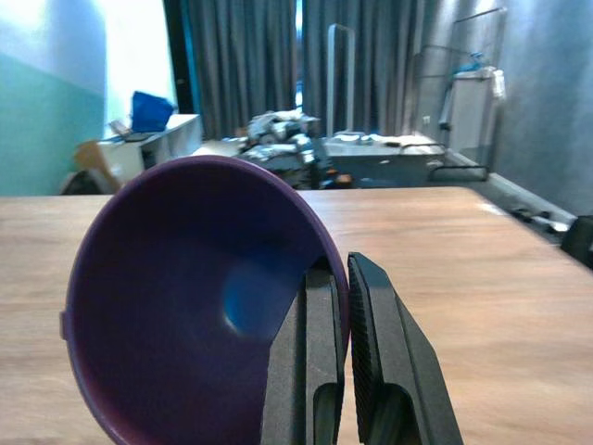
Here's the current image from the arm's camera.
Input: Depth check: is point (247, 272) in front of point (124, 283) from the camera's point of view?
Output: no
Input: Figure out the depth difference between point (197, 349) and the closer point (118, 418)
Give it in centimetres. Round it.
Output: My estimate is 3 centimetres.
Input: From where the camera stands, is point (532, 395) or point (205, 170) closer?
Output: Point (205, 170) is closest.
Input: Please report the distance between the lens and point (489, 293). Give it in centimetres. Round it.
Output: Roughly 42 centimetres.
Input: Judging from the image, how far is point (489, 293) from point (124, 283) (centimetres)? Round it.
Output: Estimated: 41 centimetres.
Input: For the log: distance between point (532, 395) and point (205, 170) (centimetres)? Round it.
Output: approx 31 centimetres
